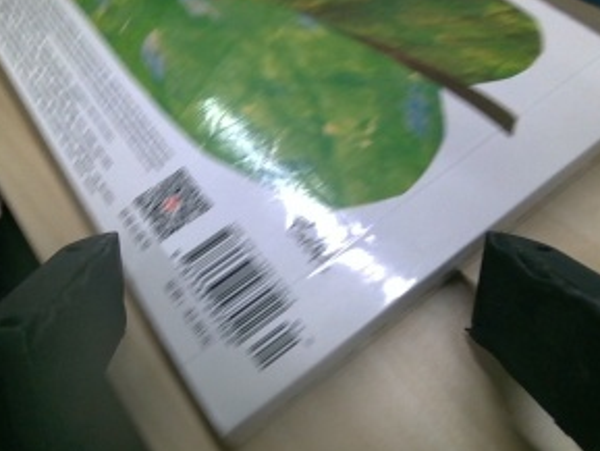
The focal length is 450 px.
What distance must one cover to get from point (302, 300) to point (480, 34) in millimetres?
89

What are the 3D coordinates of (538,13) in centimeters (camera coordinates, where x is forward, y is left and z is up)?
(13.1, -6.5, 5.8)

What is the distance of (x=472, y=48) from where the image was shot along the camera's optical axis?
0.416 ft

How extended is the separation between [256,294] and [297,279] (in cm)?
1.0

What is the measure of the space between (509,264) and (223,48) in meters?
0.098

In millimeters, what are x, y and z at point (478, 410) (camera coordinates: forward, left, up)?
(100, -38, -40)

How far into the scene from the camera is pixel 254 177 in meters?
0.115

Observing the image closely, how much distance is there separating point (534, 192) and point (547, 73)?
0.035 metres

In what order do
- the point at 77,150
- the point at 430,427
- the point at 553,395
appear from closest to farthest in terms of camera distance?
the point at 553,395, the point at 430,427, the point at 77,150

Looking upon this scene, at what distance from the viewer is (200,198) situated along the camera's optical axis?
11.4cm

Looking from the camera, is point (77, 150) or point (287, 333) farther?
point (77, 150)

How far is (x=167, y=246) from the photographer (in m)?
0.111

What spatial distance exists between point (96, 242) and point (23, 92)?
0.308 ft

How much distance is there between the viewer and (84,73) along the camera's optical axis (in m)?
0.137

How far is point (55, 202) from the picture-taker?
134 millimetres

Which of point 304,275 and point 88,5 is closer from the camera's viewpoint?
point 304,275

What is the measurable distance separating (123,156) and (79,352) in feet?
0.226

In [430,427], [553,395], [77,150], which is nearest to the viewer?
[553,395]

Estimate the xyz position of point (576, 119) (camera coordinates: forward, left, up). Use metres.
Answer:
(0.115, -0.066, 0.026)

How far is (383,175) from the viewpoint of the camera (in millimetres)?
112

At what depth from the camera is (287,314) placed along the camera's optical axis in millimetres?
101

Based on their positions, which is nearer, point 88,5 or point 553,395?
point 553,395

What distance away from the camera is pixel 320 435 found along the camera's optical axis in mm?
99
